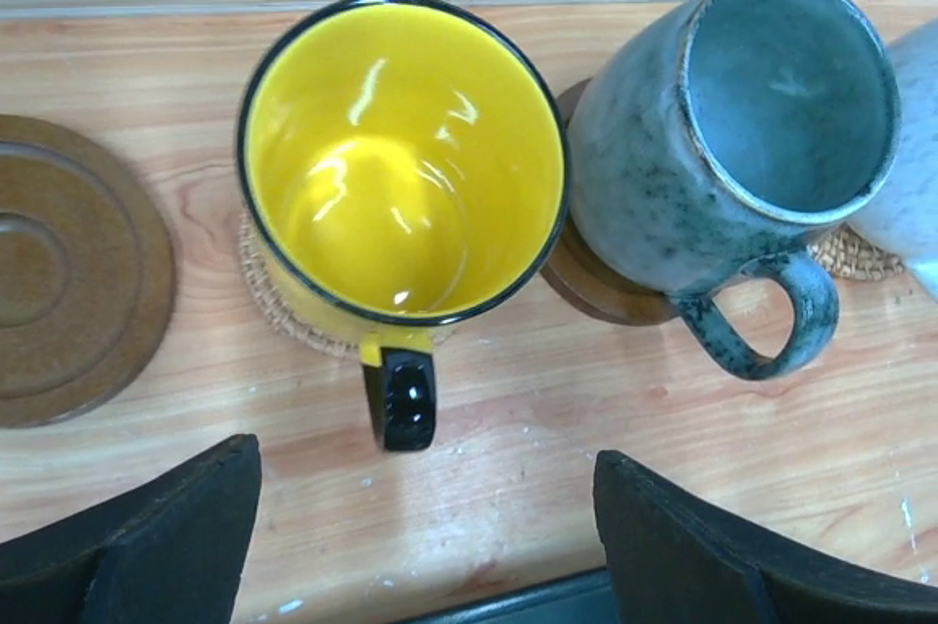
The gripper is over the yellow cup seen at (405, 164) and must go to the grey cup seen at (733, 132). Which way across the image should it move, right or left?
Right.
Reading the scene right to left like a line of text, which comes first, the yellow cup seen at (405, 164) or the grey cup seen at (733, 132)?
The grey cup.
